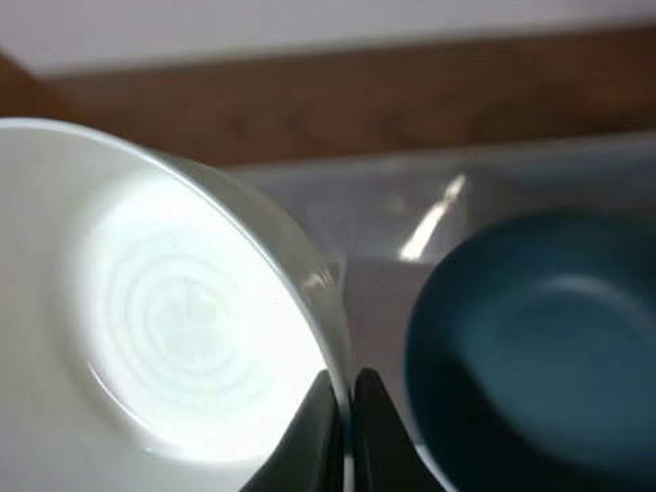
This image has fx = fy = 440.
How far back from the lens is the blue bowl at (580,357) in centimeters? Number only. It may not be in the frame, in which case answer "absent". 25.9
